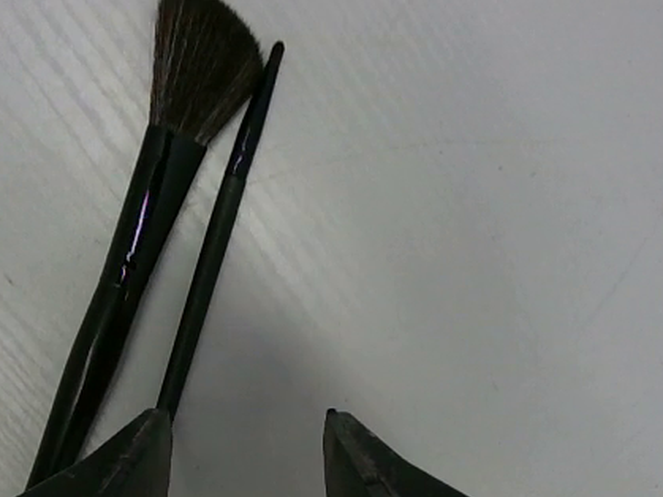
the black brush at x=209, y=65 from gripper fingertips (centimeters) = 9
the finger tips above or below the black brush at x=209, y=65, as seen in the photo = below
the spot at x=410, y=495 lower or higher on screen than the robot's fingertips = lower
